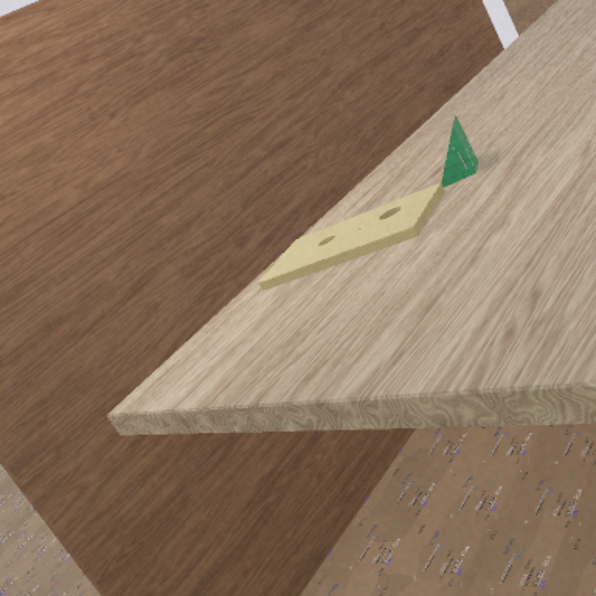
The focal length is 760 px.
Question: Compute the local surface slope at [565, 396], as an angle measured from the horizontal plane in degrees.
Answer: 89°

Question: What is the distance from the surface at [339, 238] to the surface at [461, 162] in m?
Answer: 0.17 m

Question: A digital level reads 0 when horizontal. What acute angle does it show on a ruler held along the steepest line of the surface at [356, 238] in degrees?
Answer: 1°

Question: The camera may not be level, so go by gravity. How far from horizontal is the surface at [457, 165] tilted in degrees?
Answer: 90°

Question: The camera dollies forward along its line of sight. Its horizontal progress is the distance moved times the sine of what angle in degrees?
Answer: 73°

